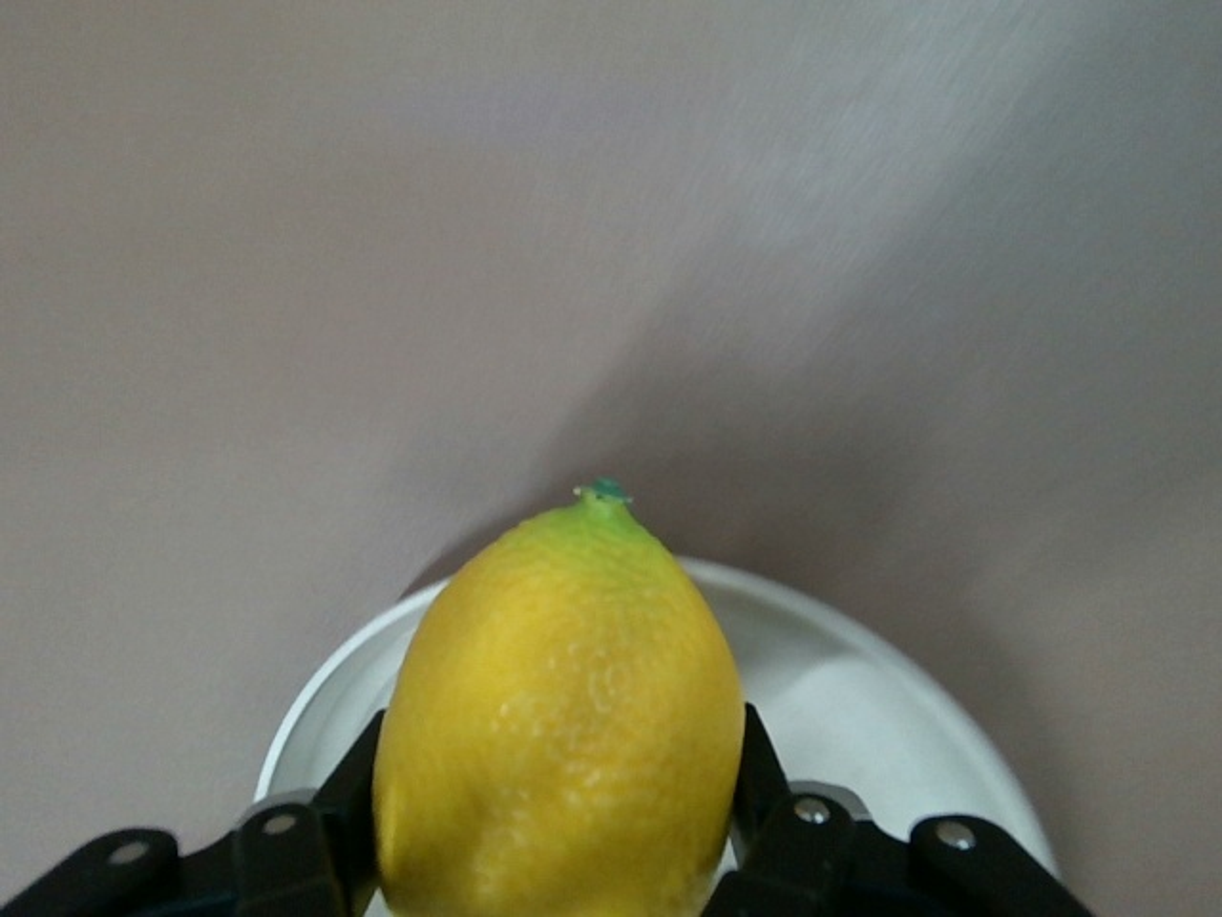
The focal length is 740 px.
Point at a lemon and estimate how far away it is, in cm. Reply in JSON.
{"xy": [562, 740], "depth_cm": 10.2}
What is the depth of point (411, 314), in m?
0.194
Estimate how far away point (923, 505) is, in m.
0.178
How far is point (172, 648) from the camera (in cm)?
22.8
